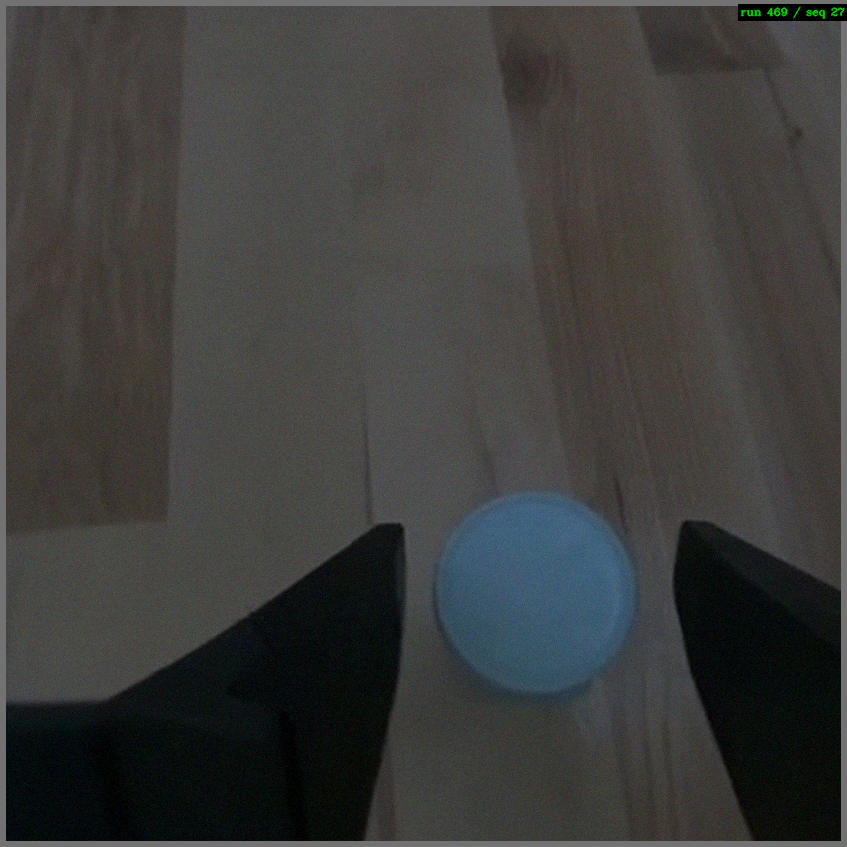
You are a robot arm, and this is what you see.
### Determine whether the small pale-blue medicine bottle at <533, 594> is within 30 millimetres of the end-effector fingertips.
yep

